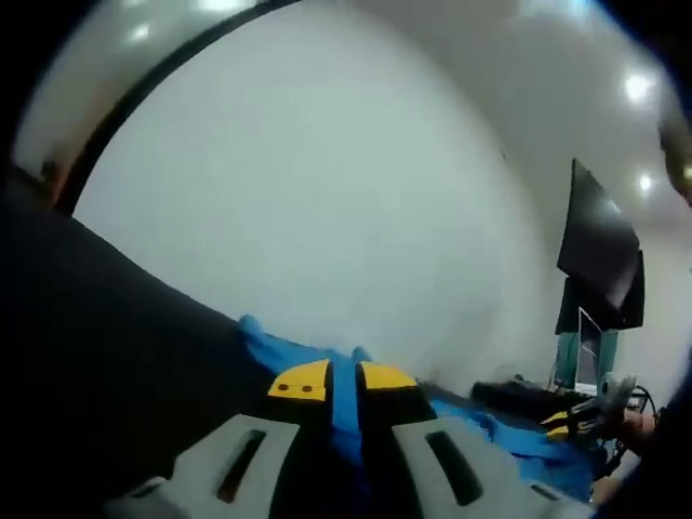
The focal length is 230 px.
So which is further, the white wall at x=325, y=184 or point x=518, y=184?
point x=518, y=184
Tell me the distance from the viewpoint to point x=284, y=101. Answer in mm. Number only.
555
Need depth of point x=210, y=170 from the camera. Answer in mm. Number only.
466
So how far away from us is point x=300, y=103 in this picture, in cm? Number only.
57.9
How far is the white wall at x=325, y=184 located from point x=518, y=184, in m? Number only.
1.695
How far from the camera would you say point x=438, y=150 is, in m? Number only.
0.891
